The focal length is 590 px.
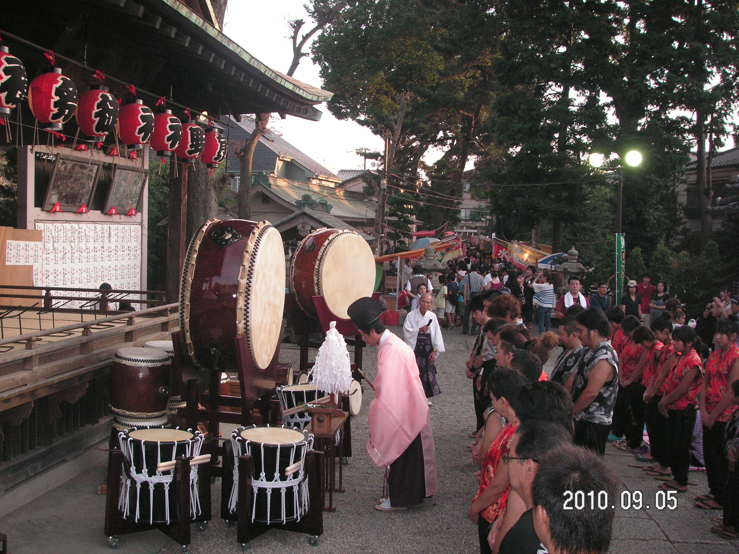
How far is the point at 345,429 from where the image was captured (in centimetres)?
528

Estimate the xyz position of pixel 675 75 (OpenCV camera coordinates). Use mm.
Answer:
(10654, -7034, 20641)

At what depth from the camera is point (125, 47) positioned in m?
6.46

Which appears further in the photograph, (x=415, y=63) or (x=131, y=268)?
(x=415, y=63)

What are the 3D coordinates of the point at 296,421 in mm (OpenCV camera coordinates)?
(-595, 1183, 4859)

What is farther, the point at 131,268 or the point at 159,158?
the point at 159,158

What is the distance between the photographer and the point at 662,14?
21.7 m

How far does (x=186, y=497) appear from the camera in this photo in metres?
3.54

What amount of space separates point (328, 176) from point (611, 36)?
14084 millimetres

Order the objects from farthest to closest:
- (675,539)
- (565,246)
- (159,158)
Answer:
(565,246) → (159,158) → (675,539)

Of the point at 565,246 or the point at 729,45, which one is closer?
the point at 729,45

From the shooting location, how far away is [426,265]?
590 inches

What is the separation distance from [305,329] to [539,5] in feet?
68.1

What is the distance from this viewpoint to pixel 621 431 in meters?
6.15

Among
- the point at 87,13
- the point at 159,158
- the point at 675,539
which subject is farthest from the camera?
the point at 159,158

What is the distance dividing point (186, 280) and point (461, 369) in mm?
6330

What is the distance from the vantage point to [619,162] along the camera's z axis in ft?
70.2

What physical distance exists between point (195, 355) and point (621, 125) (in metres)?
21.7

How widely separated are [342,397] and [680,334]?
9.39 feet

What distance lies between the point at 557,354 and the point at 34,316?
869cm

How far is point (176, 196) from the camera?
23.3 ft

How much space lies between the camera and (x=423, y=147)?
28.7 metres

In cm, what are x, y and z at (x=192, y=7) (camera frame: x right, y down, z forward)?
(-225, -344, 756)
